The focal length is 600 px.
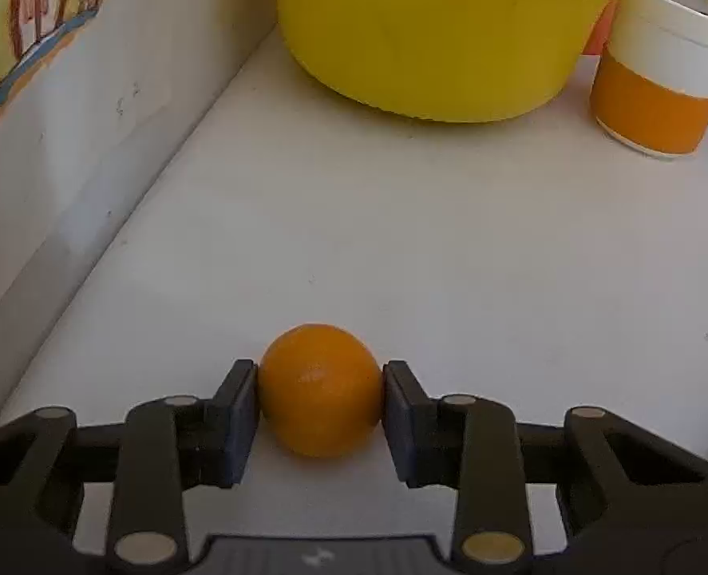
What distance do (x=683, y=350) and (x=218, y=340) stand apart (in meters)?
0.171

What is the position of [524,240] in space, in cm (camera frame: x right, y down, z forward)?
(7.0, -1.8, 23.6)

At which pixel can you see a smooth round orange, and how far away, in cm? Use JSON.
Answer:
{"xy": [320, 389], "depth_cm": 13.5}

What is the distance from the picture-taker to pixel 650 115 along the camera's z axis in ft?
0.957

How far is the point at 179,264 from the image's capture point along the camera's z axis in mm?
199

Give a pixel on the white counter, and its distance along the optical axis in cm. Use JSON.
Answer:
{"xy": [475, 253], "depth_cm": 22.7}

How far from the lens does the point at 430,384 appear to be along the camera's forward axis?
0.180 meters

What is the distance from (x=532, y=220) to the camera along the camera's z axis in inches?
9.69

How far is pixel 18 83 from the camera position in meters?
0.120

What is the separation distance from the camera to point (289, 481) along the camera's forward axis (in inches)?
5.90

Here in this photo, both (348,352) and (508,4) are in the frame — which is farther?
(508,4)

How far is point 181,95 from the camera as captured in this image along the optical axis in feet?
0.787

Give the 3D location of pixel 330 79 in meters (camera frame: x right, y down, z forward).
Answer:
(-0.011, -0.102, 0.278)

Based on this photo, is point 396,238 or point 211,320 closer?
point 211,320

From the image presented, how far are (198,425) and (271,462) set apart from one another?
0.052 metres

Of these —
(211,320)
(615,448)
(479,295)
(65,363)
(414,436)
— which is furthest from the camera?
(479,295)

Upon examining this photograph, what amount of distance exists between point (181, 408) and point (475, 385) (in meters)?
0.105

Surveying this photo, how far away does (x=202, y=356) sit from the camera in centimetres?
17.4

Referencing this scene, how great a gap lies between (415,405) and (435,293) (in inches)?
3.93
